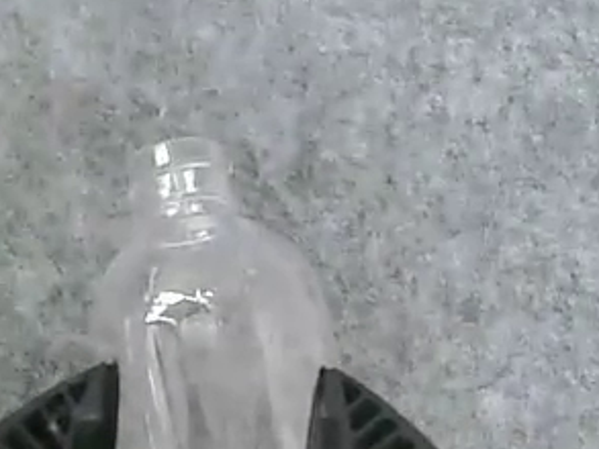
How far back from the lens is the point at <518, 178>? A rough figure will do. around 24 cm
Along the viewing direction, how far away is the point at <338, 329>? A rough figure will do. around 20 cm
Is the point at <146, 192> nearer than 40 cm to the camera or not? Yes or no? yes
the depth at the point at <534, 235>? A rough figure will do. around 23 cm
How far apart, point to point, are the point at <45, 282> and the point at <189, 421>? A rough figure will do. around 4 cm
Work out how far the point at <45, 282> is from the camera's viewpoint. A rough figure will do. around 17 cm
